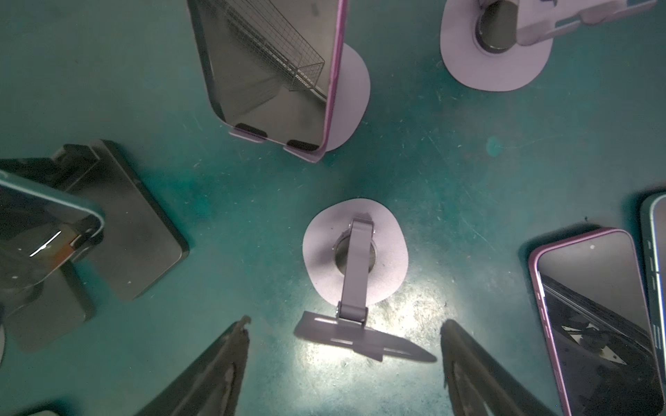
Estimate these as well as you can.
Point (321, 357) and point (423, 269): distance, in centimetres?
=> Roughly 11.0 cm.
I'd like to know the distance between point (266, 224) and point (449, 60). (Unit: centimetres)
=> 18.8 cm
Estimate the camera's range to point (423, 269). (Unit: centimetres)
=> 19.0 cm.
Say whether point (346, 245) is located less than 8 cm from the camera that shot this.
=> nope
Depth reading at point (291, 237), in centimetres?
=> Around 19.3 cm.
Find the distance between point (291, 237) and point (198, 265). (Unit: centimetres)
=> Looks like 8.4 cm.
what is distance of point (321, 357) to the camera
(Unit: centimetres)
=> About 19.7 cm from the camera.
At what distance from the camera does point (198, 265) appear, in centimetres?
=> Around 19.8 cm.
